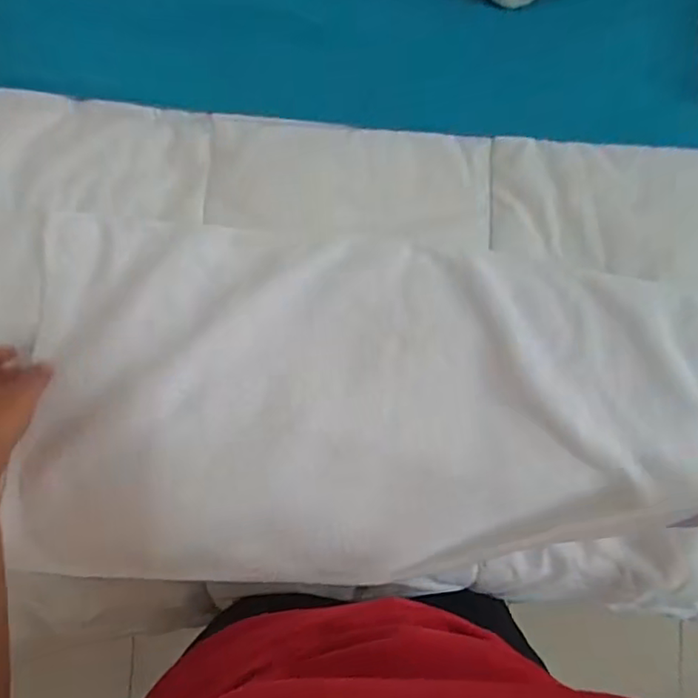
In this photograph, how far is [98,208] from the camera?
0.570m

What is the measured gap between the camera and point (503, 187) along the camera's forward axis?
24.23 inches

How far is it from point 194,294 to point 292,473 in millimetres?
192

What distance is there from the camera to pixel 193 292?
566 mm

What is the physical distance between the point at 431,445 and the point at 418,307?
137 mm

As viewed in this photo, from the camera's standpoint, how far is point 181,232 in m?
0.578

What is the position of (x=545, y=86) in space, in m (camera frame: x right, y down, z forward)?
(0.250, -0.324, 0.779)

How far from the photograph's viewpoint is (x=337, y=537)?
0.535 meters

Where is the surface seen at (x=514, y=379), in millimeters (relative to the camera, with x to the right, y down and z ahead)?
(163, 33, 569)

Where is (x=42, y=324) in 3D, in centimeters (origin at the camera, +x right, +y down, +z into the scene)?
(-28.0, -1.9, 54.9)

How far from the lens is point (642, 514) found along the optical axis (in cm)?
54.0

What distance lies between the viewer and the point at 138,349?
1.814 ft

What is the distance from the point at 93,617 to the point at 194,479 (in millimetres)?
174

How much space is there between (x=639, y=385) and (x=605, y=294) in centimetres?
9.6

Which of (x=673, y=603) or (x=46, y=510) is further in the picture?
(x=673, y=603)

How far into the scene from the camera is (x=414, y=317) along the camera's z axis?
582mm

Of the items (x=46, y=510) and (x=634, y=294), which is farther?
(x=634, y=294)

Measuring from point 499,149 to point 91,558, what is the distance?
55.8 cm

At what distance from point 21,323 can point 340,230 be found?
1.009 feet

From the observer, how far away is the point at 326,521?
0.537 meters
